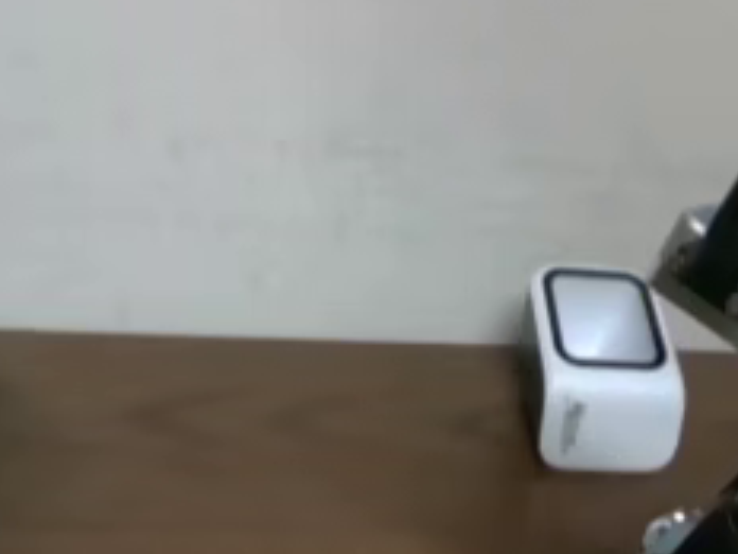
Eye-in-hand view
Estimate the distance from the camera to point (427, 269). Report lengths in cm.
Answer: 72.8 cm, roughly.
i need the depth for point (119, 405)
Report lengths in cm.
Answer: Around 65.0 cm.
Range to point (125, 284)? Report lengths in cm.
Answer: That's 71.7 cm.
how far away is point (144, 27) from the camera in this shot
Report lengths in cm.
Answer: That's 63.9 cm.
Estimate depth: point (456, 78). Report lengths in cm.
Answer: 66.7 cm, roughly.
Point (300, 97) — depth? Report lengths in cm.
Answer: I'd estimate 66.5 cm.
So how far away from us is point (109, 396) in this picture? Report lengths in cm.
Answer: Point (109, 396) sits about 66.1 cm away.
